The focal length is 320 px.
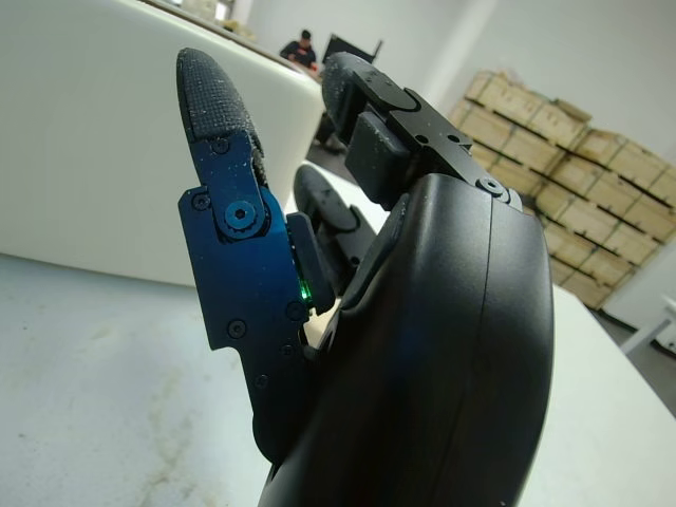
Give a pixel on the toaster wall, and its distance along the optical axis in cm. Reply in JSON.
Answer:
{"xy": [95, 136], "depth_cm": 16.5}

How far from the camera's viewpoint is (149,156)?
0.582 ft

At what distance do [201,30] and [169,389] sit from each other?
0.615 feet

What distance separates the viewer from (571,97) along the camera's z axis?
276.5cm

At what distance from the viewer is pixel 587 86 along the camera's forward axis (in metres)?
2.715

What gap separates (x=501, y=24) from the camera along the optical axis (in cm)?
275.5

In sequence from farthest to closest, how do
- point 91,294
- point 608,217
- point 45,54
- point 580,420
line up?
point 608,217 > point 580,420 > point 91,294 > point 45,54

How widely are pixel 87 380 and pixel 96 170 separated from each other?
0.111m

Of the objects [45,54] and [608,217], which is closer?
[45,54]

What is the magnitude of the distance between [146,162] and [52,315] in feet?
0.334

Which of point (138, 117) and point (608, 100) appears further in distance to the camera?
point (608, 100)

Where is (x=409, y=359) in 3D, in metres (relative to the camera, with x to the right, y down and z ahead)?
(0.014, 0.019, 0.054)

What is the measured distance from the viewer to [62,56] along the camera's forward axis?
0.460ft

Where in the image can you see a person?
[303, 47]

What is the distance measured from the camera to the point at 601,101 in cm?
272.0

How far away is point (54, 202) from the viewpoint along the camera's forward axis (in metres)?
0.177

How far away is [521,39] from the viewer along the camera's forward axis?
2747 mm

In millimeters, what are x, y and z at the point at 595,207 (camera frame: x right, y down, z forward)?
(2193, -346, 2596)

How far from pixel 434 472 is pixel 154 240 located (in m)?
0.206
